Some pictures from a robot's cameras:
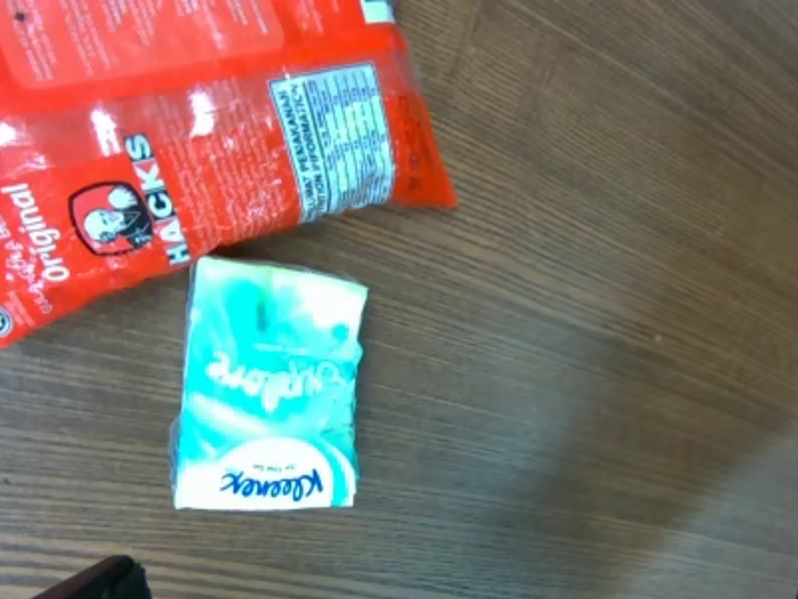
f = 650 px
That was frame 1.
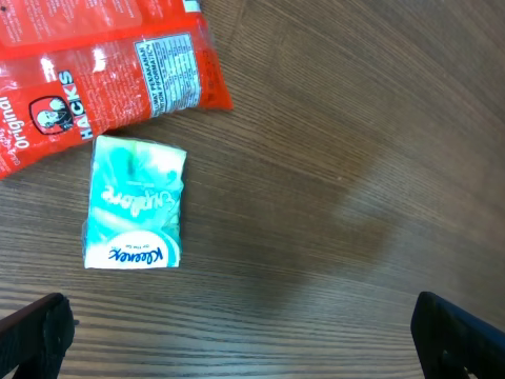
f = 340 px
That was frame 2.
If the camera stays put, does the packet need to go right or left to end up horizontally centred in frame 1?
Right
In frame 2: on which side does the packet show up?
Left
